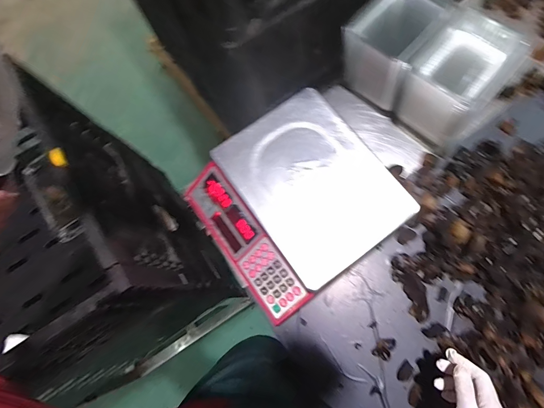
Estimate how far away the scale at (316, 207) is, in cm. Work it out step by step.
Edge pixels: (225, 258), (366, 143)
Real size ~ 32.0 cm
Apparent size = sqrt((366 - 225)**2 + (258 - 143)**2) = 182 px
Focal length ~ 310 px
Distance = focal length * real size / apparent size = 310 * 32.0 / 182 = 54.5 cm
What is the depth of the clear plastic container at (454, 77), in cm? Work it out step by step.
Edge pixels: (494, 19), (419, 137)
Real size ~ 26.1 cm
Apparent size = sqrt((494 - 419)**2 + (137 - 19)**2) = 140 px
Distance = focal length * real size / apparent size = 310 * 26.1 / 140 = 57.8 cm
